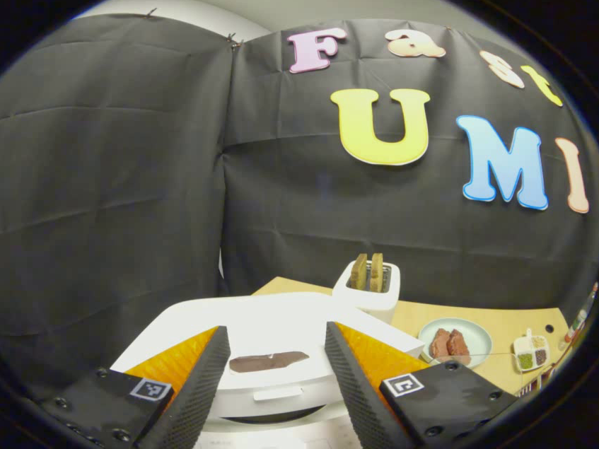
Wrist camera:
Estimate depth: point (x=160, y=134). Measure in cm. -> 66.2 centimeters.
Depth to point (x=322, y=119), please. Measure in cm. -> 73.3 centimeters.
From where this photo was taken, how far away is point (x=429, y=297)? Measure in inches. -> 25.8 inches.
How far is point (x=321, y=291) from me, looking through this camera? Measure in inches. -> 30.2 inches.
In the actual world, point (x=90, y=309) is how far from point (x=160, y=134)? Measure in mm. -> 776 millimeters.
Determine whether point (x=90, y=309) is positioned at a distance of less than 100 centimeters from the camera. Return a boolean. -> True
